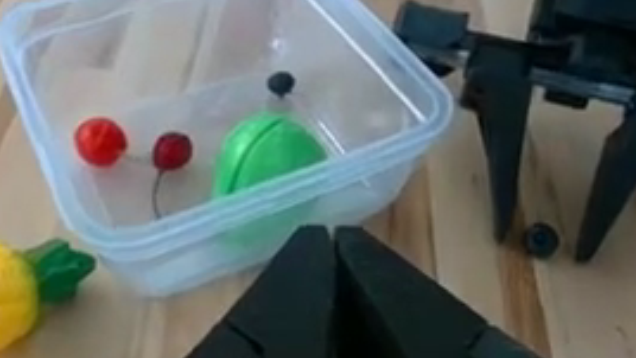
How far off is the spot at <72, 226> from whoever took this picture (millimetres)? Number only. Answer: 280
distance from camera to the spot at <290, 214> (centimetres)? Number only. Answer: 32.5
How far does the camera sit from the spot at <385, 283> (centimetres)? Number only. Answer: 8.6
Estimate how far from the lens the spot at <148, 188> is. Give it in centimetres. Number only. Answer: 37.7
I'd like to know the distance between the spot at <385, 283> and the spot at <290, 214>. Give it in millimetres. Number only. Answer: 239
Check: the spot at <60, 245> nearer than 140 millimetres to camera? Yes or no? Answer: No
